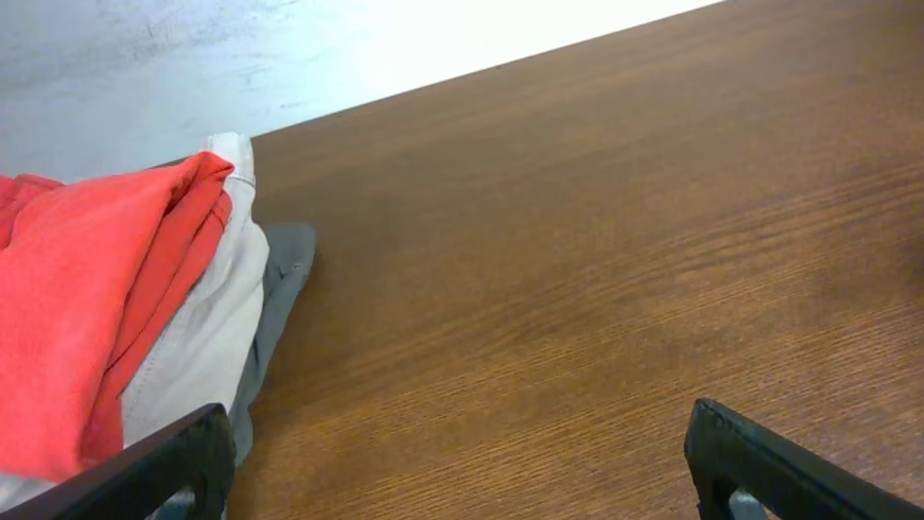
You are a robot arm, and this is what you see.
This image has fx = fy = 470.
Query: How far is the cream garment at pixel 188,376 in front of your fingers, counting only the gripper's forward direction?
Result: Roughly 4.3 inches
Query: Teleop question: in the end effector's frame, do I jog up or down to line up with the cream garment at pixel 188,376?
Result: Down
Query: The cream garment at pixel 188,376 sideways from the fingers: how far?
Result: Left by 5.3 inches
